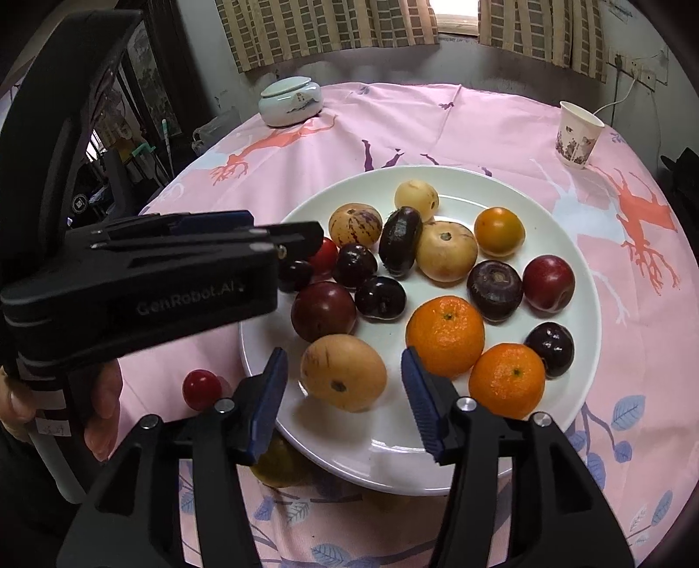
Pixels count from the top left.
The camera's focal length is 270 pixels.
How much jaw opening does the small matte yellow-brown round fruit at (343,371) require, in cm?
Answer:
Roughly 4.4 centimetres.
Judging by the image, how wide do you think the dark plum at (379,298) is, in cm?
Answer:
Roughly 3.2 centimetres.
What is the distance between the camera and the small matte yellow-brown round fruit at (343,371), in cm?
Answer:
Roughly 12.1 centimetres.
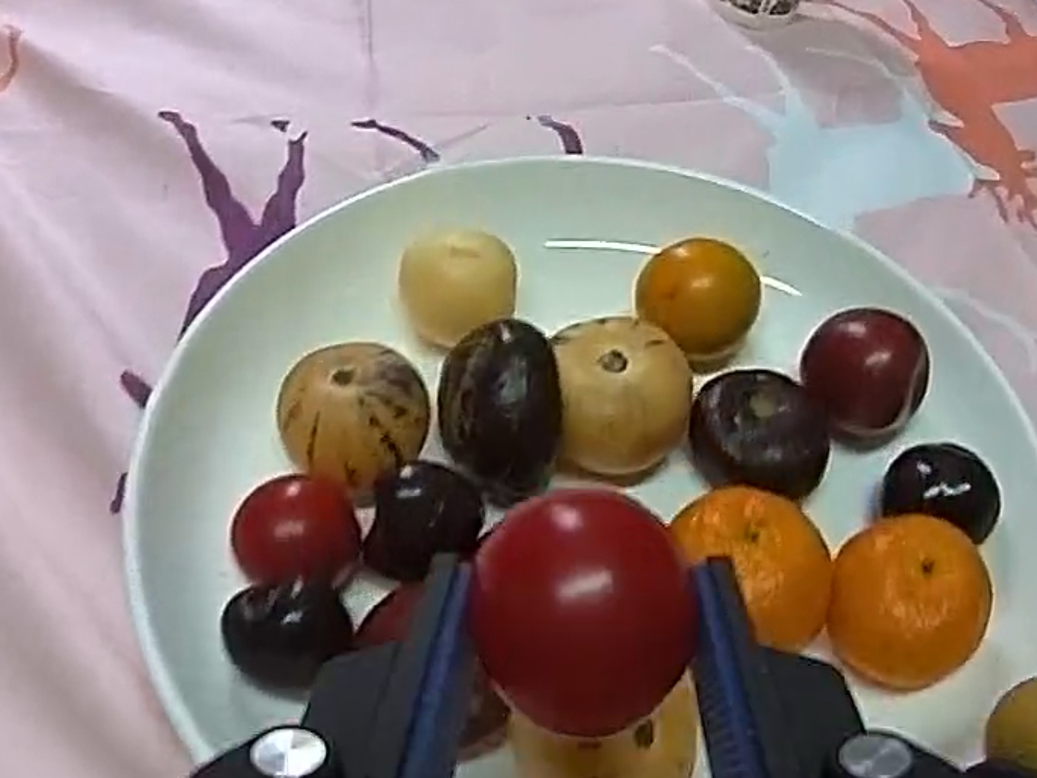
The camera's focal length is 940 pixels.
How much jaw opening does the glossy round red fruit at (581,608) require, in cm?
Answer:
Roughly 2.7 centimetres.
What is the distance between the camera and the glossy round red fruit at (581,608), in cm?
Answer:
Roughly 10.5 centimetres.
